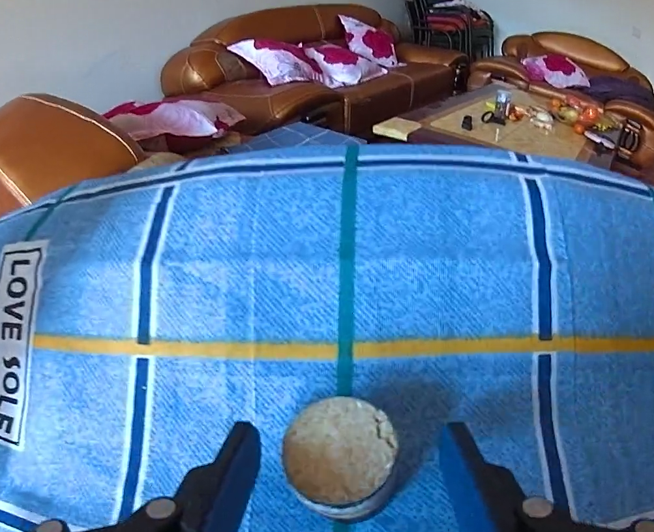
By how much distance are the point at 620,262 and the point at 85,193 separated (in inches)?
10.11

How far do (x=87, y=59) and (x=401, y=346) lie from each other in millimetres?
2225

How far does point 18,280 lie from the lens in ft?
0.498

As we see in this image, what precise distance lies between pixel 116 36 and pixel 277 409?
7.502 feet

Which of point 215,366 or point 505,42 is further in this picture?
point 505,42

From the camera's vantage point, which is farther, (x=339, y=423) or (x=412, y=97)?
(x=412, y=97)

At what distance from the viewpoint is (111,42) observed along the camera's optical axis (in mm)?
1649

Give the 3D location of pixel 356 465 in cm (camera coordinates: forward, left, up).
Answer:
(9.6, -0.8, -5.3)

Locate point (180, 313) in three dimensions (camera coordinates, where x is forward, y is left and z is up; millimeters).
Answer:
(145, 56, -17)

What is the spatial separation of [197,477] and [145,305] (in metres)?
0.086

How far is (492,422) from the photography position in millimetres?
128

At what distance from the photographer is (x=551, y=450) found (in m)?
0.119

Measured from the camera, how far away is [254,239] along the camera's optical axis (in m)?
0.153

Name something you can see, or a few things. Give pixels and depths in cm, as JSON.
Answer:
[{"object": "small jar", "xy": [340, 465], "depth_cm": 9.7}]

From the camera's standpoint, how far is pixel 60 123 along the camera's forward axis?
724 millimetres

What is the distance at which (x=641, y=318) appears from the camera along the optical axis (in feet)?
0.443

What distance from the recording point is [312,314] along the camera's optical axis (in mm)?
143

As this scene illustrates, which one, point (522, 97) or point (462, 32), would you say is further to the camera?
point (462, 32)
